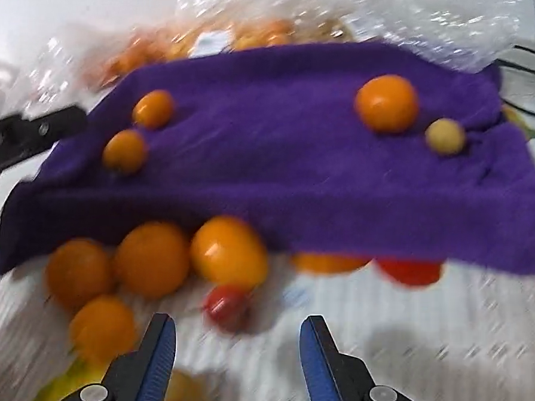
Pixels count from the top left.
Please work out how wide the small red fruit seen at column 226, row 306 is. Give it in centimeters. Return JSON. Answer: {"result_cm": 2.1}
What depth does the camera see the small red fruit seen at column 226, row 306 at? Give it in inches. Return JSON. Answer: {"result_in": 6.2}
